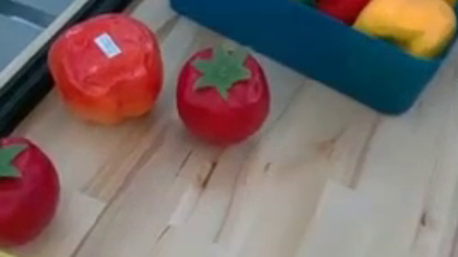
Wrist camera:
I need the width of the red tomato at x=223, y=93. 6.3 cm.
If you measured straight from the blue bin at x=355, y=62 to the red tomato at x=223, y=93 with a ruler, what would you get? 12.4 cm.
Looking at this photo, what's the depth of the blue bin at x=355, y=62? 42.7 cm.
